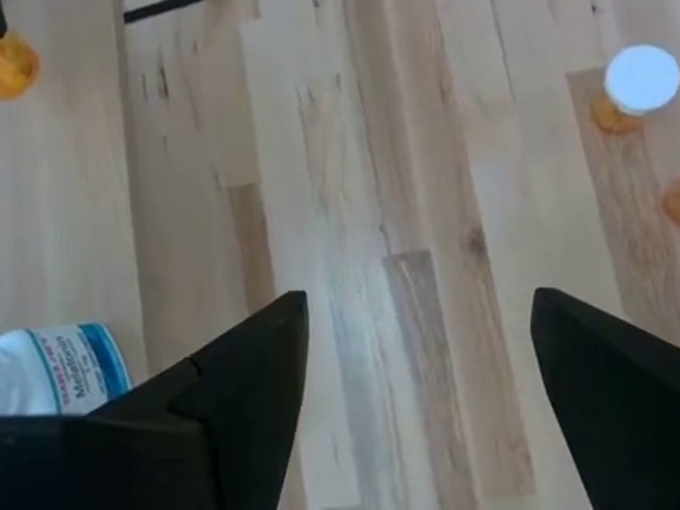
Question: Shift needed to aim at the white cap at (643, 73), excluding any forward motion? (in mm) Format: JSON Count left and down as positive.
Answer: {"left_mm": -167, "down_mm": -31}

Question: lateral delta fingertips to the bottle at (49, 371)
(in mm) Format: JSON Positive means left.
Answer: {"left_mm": 157}

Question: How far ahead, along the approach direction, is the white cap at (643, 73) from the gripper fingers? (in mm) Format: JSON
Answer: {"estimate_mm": 260}

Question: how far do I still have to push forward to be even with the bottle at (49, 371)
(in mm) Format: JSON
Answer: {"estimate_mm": 104}

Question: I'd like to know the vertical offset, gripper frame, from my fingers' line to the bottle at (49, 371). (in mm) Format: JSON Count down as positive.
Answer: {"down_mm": 89}

